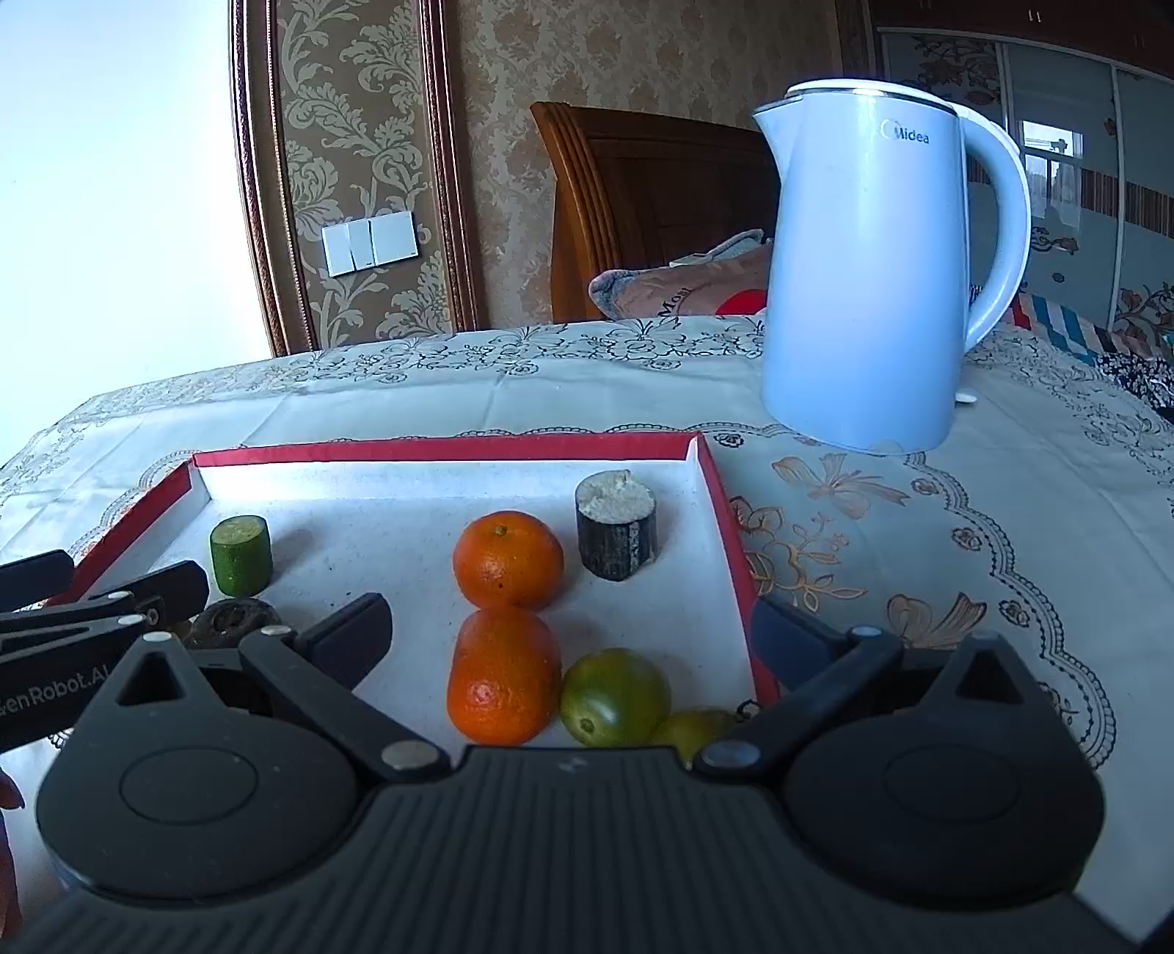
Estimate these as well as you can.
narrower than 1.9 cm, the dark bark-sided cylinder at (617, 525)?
nope
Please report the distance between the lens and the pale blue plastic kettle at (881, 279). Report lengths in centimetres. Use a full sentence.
The distance between the lens and the pale blue plastic kettle at (881, 279) is 27.3 cm.
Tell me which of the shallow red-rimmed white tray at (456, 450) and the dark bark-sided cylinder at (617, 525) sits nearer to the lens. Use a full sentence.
Of the shallow red-rimmed white tray at (456, 450) and the dark bark-sided cylinder at (617, 525), the camera is closer to the dark bark-sided cylinder.
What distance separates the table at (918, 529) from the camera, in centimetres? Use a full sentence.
From the viewpoint of this photo, the table at (918, 529) is 23.6 cm away.
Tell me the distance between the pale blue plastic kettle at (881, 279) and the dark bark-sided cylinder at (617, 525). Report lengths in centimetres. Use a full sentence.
The straight-line distance between the pale blue plastic kettle at (881, 279) and the dark bark-sided cylinder at (617, 525) is 21.9 cm.
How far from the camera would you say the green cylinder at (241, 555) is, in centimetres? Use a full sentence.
Relative to the camera, the green cylinder at (241, 555) sits at a depth of 22.3 cm.
